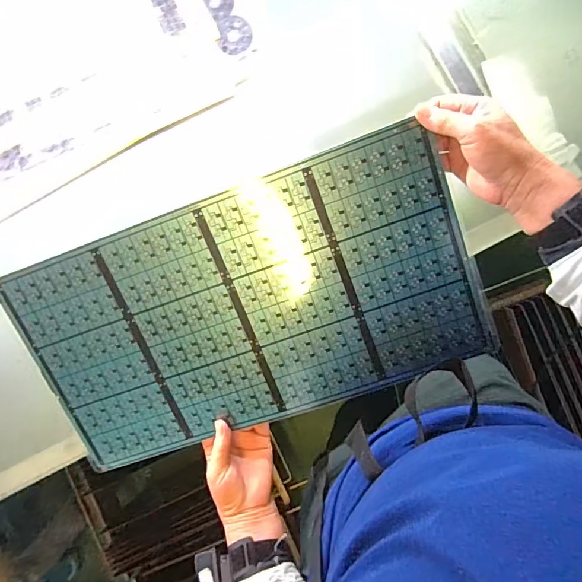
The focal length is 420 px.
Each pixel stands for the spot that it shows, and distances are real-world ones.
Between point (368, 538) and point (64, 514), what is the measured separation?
1.214 meters

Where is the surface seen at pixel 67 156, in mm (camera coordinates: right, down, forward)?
(-334, -202, 617)

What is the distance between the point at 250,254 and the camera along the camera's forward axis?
47.1 cm

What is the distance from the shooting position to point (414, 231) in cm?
45.3

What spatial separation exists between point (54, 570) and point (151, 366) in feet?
4.705

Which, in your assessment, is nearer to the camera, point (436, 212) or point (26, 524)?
point (436, 212)

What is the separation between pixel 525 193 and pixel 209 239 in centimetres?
31.9

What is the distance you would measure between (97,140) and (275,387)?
0.446 meters

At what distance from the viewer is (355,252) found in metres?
0.463

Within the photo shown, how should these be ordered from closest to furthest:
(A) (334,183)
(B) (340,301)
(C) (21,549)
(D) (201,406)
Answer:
1. (A) (334,183)
2. (B) (340,301)
3. (D) (201,406)
4. (C) (21,549)

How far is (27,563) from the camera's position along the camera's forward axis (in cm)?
109.9

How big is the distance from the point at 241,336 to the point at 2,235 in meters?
0.465

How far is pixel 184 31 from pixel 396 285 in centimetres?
48.5

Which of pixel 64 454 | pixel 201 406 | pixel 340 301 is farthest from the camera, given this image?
pixel 64 454

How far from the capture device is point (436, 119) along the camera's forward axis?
387 mm

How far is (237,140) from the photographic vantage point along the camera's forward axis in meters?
0.651

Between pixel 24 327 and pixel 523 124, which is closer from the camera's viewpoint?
pixel 24 327

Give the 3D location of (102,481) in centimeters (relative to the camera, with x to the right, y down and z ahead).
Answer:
(-55.1, 55.3, 129.9)

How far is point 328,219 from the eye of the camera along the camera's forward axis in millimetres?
452

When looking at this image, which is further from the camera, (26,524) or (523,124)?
(26,524)

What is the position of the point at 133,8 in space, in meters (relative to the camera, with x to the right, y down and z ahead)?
(-0.235, -0.425, 0.597)

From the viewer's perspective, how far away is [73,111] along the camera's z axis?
0.605 meters

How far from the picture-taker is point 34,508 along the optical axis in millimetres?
1104
